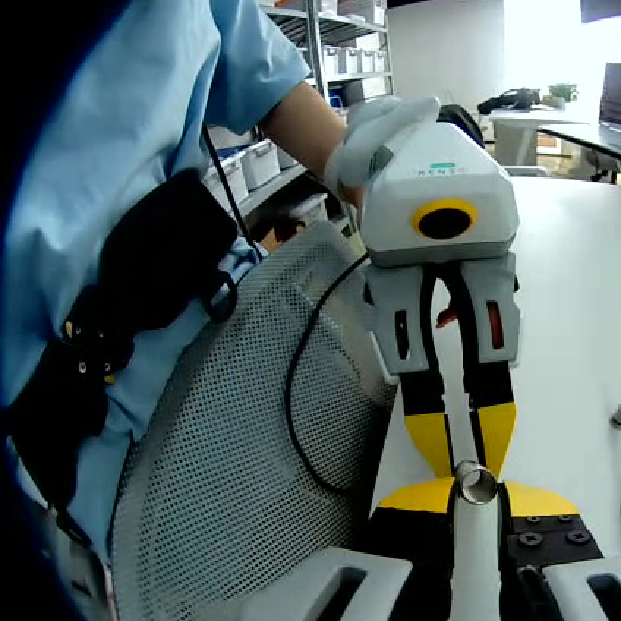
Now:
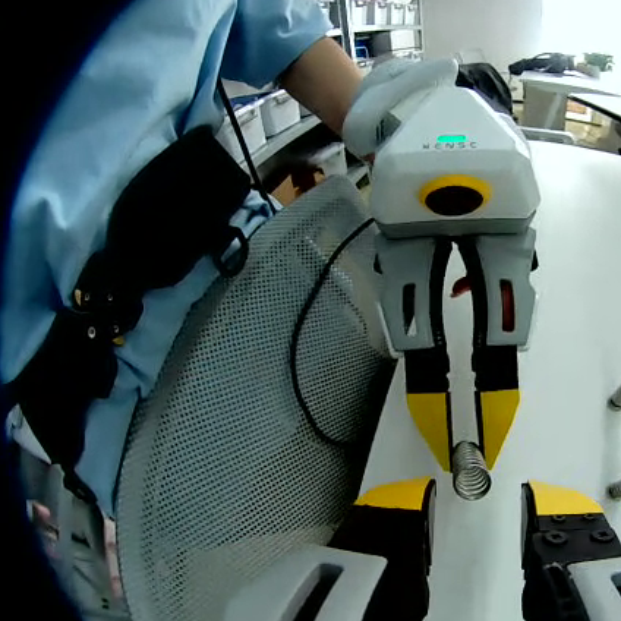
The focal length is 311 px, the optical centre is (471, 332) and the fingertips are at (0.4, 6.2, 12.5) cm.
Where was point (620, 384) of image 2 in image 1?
[620, 401]
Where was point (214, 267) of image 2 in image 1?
[204, 311]
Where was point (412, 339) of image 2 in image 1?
[406, 362]
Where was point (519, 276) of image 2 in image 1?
[503, 296]
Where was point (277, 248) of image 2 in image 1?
[266, 294]
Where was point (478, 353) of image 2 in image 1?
[469, 376]
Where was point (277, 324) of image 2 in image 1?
[269, 370]
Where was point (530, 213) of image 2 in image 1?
[511, 235]
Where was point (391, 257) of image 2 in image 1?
[382, 285]
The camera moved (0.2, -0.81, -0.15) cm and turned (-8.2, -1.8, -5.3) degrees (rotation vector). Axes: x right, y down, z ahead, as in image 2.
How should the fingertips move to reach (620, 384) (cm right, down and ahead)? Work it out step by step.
In image 1: (620, 401)
Lens distortion: too large to triangulate
Depth by eye ≈ 26.5 cm
Right of the camera ≈ 14.0 cm
Down from the camera ≈ 4.8 cm
Offset = (right, down, depth) - fingertips = (14.0, 4.8, 26.5) - (0.4, 6.2, 12.5) = (13.6, -1.4, 14.0) cm
Is that point where the fingertips would close? no
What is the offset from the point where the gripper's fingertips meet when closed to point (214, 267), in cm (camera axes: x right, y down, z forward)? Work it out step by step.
In image 1: (204, 311)
Lens distortion: too large to triangulate
Depth by eye ≈ 15.8 cm
Right of the camera ≈ -17.9 cm
Down from the camera ≈ -4.6 cm
Offset = (right, down, depth) - fingertips = (-17.9, -4.6, 15.8) - (0.4, 6.2, 12.5) = (-18.3, -10.8, 3.3) cm
Is that point where the fingertips would close? no
